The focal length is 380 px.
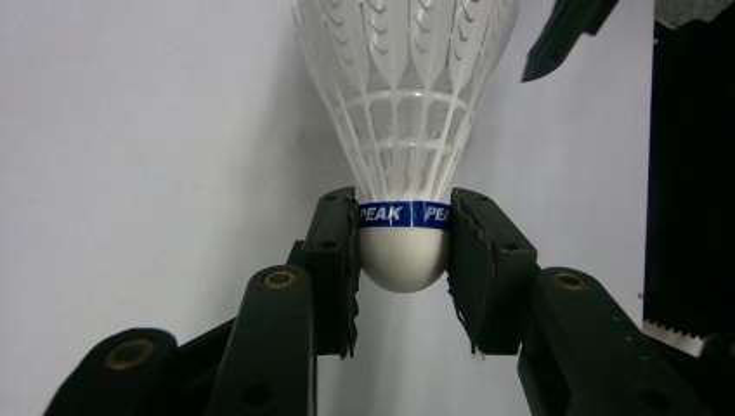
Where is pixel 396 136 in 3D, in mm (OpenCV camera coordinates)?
(6, -16, 83)

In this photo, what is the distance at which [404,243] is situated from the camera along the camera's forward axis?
8.3cm

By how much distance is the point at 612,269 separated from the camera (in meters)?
0.176

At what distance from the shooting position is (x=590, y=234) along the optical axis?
18.0 centimetres

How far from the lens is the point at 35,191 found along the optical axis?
206mm

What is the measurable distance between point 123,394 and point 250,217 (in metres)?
0.149

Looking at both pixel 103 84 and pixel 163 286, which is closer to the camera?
pixel 163 286

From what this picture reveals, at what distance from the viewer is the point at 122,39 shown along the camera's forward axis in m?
0.222

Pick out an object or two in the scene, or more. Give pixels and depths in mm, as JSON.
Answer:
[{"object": "white tabletop", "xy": [130, 130], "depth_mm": 209}, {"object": "shuttlecock", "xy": [404, 130], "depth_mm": 83}]

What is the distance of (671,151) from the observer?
198 millimetres

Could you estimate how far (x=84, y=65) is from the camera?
0.220 m

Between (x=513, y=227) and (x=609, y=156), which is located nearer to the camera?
(x=513, y=227)

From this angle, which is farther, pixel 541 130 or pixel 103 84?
pixel 103 84

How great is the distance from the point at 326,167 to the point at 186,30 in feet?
0.400

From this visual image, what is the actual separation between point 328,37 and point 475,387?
0.519 ft

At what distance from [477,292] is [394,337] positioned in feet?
0.355

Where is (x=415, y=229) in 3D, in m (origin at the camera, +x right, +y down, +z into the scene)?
(0.010, 0.005, 0.083)

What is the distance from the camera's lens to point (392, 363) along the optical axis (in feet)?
0.572
